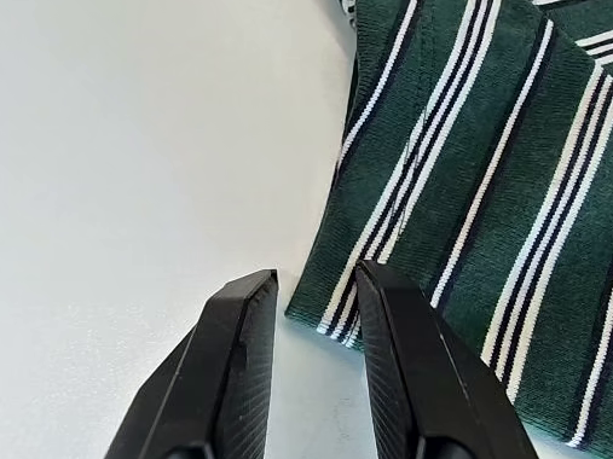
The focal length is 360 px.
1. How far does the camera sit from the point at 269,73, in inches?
5.2 in
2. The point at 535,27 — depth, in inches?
5.4 in
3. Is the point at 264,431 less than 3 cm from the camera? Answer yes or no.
no
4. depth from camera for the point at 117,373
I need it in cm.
9.8 cm
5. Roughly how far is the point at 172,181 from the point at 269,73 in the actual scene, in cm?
5.2 cm
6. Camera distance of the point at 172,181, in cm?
11.8 cm
